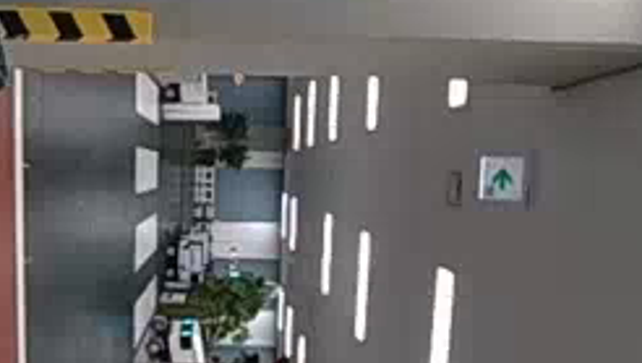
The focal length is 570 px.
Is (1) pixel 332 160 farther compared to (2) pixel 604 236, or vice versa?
(1) pixel 332 160

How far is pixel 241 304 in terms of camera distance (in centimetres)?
910.5

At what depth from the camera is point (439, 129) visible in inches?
180.68

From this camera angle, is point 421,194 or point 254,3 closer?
point 254,3

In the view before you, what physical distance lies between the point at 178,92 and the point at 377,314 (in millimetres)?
5018

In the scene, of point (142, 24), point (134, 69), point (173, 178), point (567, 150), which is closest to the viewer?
point (142, 24)

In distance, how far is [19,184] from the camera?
2.775m

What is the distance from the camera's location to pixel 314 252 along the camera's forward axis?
9864 mm

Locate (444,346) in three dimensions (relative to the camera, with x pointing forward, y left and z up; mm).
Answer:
(4186, -880, -1194)

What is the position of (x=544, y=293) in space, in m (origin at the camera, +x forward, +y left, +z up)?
(3.023, -1.110, -0.575)

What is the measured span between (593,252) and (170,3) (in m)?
2.059

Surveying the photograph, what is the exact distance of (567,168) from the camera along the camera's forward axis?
9.536 feet

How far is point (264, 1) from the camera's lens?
2.017m

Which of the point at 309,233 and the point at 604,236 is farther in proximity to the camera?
the point at 309,233

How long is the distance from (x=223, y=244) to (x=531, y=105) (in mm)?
9189

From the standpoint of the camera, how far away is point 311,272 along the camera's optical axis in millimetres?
9936

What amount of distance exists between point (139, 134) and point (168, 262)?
340.7cm

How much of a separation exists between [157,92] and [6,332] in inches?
233.49

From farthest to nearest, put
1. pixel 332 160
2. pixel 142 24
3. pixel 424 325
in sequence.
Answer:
pixel 332 160, pixel 424 325, pixel 142 24

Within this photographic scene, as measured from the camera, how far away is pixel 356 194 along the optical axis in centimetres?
725.3

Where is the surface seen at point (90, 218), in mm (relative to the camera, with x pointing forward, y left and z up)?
(4238, 1819, -281)

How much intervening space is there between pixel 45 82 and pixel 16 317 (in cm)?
139.4

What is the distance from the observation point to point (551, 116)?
3.072 m
